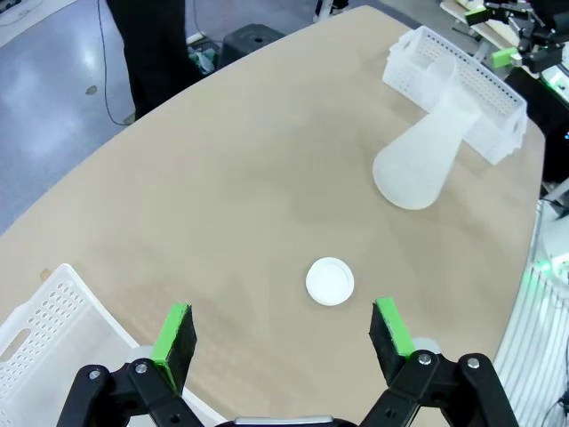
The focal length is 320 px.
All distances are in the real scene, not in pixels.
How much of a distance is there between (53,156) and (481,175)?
5.789 feet

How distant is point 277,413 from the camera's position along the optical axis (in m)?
0.282

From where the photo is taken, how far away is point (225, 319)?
0.318m

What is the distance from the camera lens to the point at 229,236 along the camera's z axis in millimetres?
361

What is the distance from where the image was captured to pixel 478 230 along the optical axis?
0.430m

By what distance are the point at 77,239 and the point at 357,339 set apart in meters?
0.340

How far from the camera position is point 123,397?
8.7 cm

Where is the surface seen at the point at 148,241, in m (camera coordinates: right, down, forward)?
(-0.152, 0.025, 0.341)

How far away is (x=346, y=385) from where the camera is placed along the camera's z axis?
1.001 ft

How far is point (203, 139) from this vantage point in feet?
1.374

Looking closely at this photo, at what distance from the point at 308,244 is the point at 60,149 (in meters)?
1.595

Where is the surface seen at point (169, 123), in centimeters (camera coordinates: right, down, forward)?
(-16.2, -13.6, 42.3)

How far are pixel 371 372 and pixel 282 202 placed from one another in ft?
0.737

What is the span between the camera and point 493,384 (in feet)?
0.254

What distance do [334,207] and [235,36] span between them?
1.254 m

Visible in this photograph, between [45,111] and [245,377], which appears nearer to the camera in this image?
[245,377]

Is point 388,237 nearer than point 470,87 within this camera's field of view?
Yes

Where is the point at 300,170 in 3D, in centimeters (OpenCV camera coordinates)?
(2.1, -6.5, 42.0)

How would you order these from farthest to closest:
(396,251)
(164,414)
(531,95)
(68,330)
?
(531,95) > (396,251) > (68,330) > (164,414)

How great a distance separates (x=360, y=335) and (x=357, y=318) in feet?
0.067

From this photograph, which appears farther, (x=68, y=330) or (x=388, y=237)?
(x=388, y=237)

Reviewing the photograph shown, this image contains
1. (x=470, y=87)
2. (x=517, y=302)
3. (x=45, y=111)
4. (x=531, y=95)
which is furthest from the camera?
(x=45, y=111)

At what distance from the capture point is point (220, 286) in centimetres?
33.3
